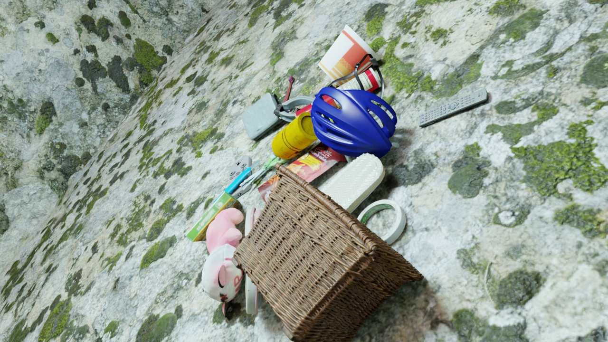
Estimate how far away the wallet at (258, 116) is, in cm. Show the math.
Edges: (245, 129), (279, 102)
True size parallel to the image plane ≈ 12.8 cm
Size in pixels = √((279 − 245)² + (129 − 102)²) = 43 px
Focal length ≈ 440 px
Depth = focal length × true size ÷ size in pixels = 440 × 12.8 ÷ 43 = 131.0 cm
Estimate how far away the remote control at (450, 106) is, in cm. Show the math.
Edges: (418, 121), (487, 94)
True size parallel to the image plane ≈ 14.2 cm
Size in pixels = √((487 − 418)² + (121 − 94)²) = 74 px
Depth = focal length × true size ÷ size in pixels = 440 × 14.2 ÷ 74 = 84.4 cm
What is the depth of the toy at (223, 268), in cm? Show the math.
Edges: (235, 208), (224, 315)
True size parallel to the image plane ≈ 22.7 cm
Size in pixels = √((235 − 224)² + (315 − 208)²) = 108 px
Depth = focal length × true size ÷ size in pixels = 440 × 22.7 ÷ 108 = 92.5 cm
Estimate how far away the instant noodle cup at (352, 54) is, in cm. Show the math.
Edges: (329, 76), (364, 40)
True size parallel to the image plane ≈ 13.0 cm
Size in pixels = √((364 − 329)² + (76 − 40)²) = 50 px
Depth = focal length × true size ÷ size in pixels = 440 × 13.0 ÷ 50 = 114.4 cm
